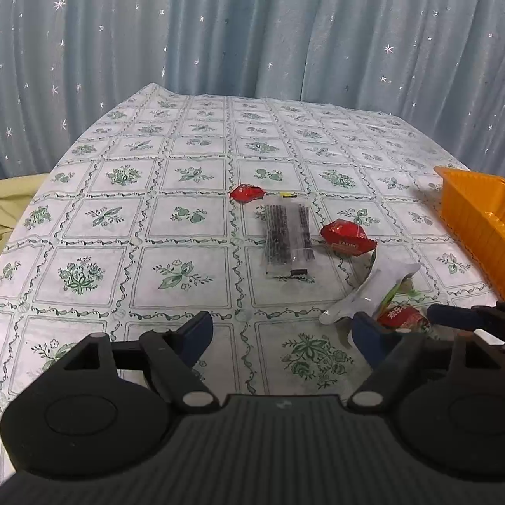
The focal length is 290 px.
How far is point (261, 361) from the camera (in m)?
0.194
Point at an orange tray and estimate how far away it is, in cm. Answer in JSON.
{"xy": [503, 222], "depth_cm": 40.7}
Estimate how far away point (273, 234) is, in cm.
26.4
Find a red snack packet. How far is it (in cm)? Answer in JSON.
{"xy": [347, 237], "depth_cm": 25.8}
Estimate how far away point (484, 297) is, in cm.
26.9
